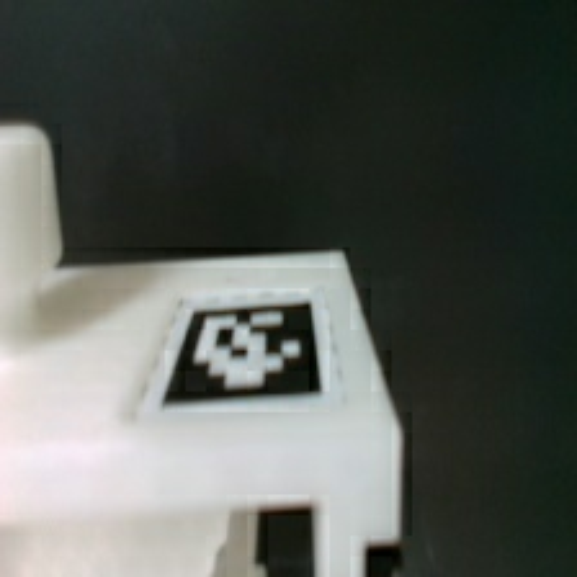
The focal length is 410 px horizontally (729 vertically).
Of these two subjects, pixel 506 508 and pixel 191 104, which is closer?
pixel 191 104

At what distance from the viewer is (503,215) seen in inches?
5.35

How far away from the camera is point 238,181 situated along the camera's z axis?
13.1 cm

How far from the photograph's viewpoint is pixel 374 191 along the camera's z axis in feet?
0.438

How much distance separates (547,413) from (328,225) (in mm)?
90

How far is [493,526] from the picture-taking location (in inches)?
6.15

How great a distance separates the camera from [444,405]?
0.483 ft

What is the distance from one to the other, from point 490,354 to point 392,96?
0.063 metres

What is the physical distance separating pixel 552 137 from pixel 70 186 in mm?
155

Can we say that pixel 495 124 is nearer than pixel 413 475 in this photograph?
Yes

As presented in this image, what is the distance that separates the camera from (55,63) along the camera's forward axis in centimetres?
12.4

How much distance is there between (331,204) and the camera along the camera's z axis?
134 millimetres

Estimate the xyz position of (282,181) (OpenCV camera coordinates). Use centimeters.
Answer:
(-0.3, -1.9, 13.2)

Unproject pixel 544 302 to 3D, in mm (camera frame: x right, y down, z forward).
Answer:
(87, 4, 141)

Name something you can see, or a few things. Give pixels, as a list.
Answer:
- tag (251, 351)

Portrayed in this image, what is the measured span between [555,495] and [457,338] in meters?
0.056

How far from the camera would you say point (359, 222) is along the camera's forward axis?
0.443ft
